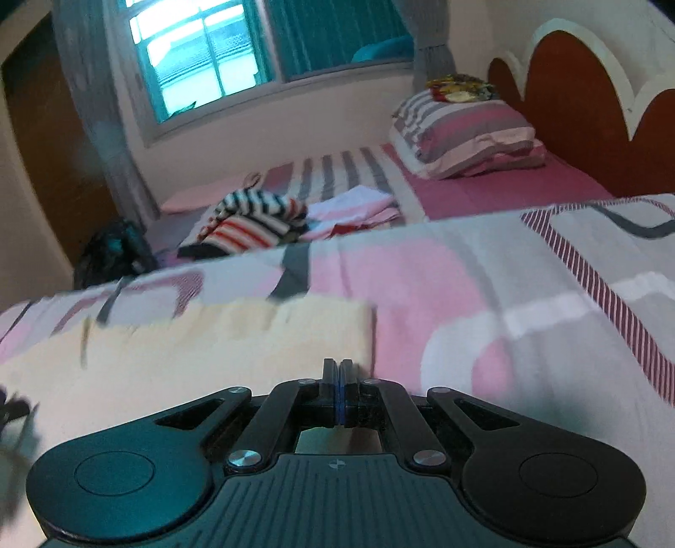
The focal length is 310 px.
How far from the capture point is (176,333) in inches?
8.89

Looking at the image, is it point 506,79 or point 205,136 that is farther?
point 205,136

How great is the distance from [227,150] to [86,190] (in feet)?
3.65

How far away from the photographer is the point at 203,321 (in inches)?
9.01

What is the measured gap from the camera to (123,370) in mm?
204

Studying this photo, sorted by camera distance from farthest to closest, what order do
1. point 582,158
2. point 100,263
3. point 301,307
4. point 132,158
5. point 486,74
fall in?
point 132,158 > point 486,74 > point 582,158 > point 100,263 > point 301,307

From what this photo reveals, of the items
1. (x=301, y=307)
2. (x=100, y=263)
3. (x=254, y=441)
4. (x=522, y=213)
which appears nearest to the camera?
(x=254, y=441)

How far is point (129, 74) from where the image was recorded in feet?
4.12

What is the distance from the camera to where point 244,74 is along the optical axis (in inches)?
57.20

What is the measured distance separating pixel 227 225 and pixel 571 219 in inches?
27.81

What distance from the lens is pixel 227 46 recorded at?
1339mm

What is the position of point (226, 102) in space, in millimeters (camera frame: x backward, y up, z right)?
(-1469, 1064, -626)

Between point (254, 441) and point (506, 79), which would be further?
point (506, 79)

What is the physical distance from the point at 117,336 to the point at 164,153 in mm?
1805

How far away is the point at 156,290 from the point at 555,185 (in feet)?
3.76

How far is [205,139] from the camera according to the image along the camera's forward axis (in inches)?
61.40

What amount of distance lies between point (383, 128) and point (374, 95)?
0.658ft

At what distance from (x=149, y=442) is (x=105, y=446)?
0.037 ft

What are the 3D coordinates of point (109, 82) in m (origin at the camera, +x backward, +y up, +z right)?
(-1.197, 1.251, -1.370)

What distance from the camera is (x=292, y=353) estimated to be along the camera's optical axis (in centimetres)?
18.7

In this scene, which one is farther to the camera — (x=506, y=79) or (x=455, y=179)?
(x=506, y=79)

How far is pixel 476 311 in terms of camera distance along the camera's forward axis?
0.19 metres

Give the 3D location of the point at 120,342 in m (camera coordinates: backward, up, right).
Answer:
(-0.233, -0.047, -0.195)
